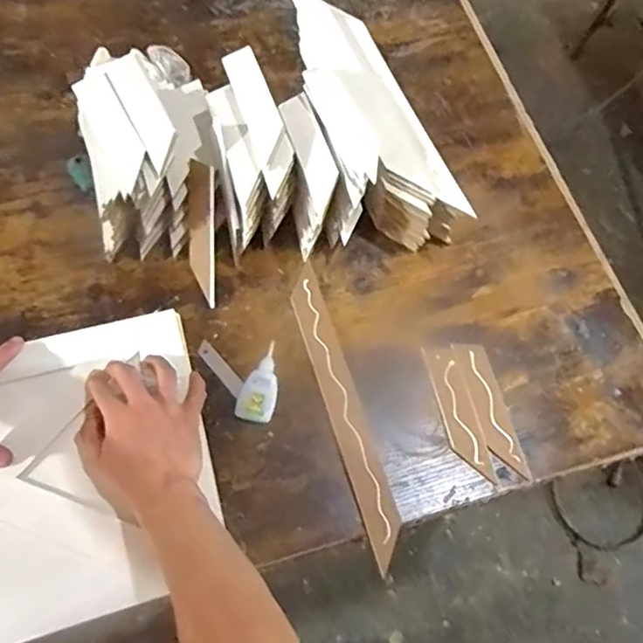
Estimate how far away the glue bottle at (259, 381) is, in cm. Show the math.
Edges: (272, 341), (251, 422)
Real size ≈ 9.5 cm
Apparent size = √((272 - 251)² + (422 - 341)²) = 84 px
Focal length ≈ 570 px
Depth = focal length · real size / apparent size = 570 · 9.5 / 84 = 64.5 cm
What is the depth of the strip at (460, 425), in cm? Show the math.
Edges: (446, 348), (493, 485)
Real size ≈ 16.5 cm
Apparent size = √((493 - 446)² + (485 - 348)²) = 145 px
Depth = focal length · real size / apparent size = 570 · 16.5 / 145 = 64.9 cm
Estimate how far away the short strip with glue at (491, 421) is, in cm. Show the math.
Edges: (474, 345), (523, 478)
Real size ≈ 16.3 cm
Apparent size = √((523 - 474)² + (478 - 345)²) = 142 px
Depth = focal length · real size / apparent size = 570 · 16.3 / 142 = 65.4 cm
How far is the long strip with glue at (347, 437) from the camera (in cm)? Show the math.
Edges: (299, 273), (391, 554)
Real size ≈ 33.5 cm
Apparent size = √((391 - 299)² + (554 - 273)²) = 296 px
Depth = focal length · real size / apparent size = 570 · 33.5 / 296 = 64.5 cm
